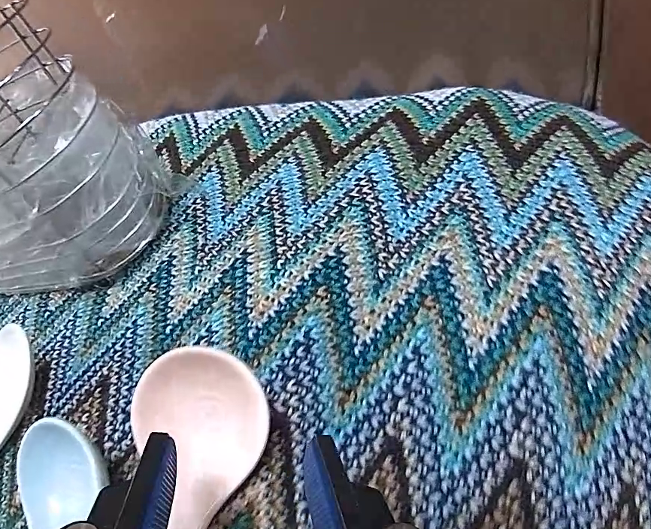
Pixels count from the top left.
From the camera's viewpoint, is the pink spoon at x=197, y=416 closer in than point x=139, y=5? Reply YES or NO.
YES
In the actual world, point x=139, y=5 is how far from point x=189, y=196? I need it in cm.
12.9cm
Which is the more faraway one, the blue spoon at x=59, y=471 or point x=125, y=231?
point x=125, y=231
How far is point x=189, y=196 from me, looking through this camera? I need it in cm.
24.5cm
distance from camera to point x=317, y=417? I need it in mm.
154mm
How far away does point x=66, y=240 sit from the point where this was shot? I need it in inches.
7.5in
